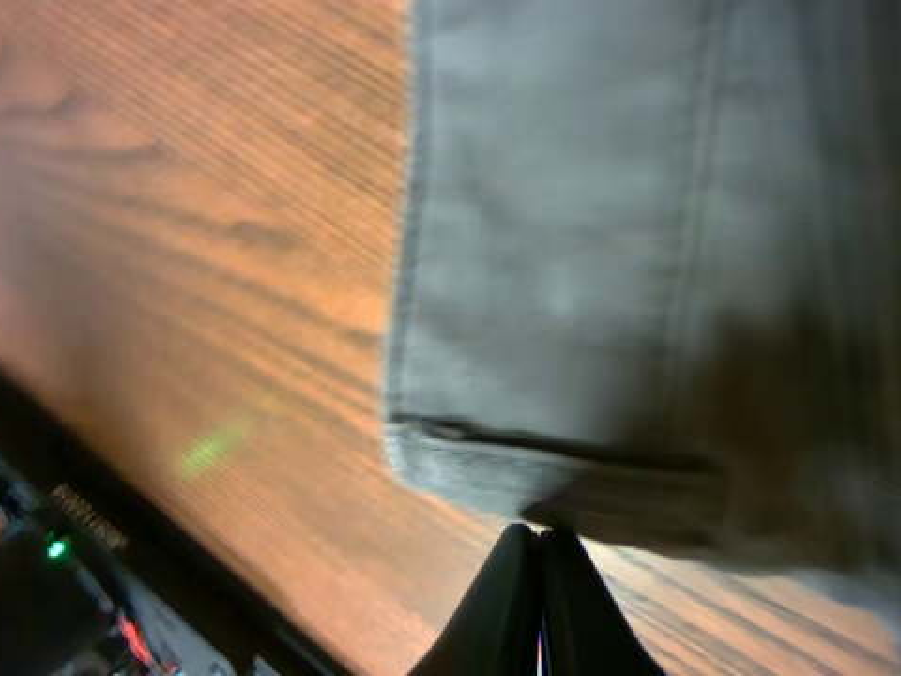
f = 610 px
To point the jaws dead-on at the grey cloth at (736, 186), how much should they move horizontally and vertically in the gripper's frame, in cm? right 2.7 centimetres, then up 5.5 centimetres
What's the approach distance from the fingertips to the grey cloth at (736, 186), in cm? 1.1 centimetres
